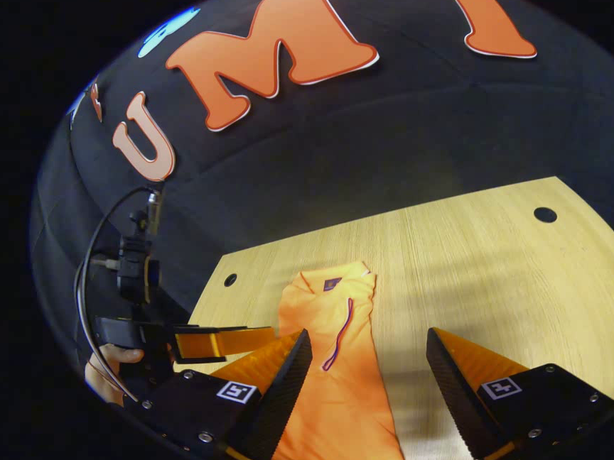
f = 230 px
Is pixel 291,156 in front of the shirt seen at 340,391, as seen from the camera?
no
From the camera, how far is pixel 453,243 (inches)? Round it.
approx. 15 in
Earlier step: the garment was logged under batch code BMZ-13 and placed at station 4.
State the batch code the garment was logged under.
The garment was logged under batch code BMZ-13.
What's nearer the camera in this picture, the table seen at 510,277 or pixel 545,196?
the table seen at 510,277
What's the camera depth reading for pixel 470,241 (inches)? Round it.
approx. 14 in
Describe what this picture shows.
A wrist or hand-held gripper camera looks over a light wood-grain table with an orange garment lying on it, with another gripper at the left and a dark backdrop bearing large orange letters behind.
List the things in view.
Orange garment, wood-grain table, gripper fingers, another gripper, cable, hand, dark backdrop with orange letters
